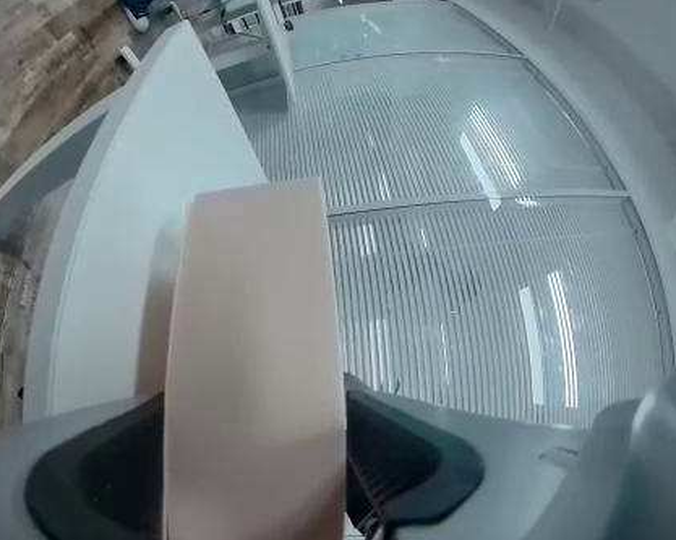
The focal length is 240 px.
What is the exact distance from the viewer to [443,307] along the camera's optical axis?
2.602ft

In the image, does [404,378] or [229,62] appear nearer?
[404,378]

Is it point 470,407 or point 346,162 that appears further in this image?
point 346,162

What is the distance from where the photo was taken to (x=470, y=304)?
2.602 ft

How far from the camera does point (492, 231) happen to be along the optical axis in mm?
873

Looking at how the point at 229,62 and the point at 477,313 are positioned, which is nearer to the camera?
the point at 477,313

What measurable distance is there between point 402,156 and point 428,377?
828mm

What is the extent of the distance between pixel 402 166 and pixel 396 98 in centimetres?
46.8

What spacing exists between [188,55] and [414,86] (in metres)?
1.387

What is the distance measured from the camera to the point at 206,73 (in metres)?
0.177

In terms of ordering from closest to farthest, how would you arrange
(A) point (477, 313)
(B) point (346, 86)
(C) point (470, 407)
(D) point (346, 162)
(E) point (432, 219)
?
(C) point (470, 407)
(A) point (477, 313)
(E) point (432, 219)
(D) point (346, 162)
(B) point (346, 86)

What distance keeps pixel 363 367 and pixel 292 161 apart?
2.855 feet

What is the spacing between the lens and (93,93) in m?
0.513

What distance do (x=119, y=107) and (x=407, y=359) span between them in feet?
2.696

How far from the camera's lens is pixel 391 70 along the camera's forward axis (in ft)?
3.996

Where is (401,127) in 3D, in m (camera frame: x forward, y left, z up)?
(1.056, -0.310, 0.636)

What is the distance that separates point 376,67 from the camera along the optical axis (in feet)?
4.053

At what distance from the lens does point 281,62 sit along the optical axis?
2.946 feet

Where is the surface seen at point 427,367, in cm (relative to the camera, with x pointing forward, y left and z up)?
(73.4, -28.1, -29.0)

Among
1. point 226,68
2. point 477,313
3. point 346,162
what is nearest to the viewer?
point 477,313

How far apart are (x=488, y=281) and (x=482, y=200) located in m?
0.313

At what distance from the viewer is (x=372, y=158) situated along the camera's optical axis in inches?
39.40

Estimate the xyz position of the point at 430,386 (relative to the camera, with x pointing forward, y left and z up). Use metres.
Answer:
(0.715, -0.292, -0.345)
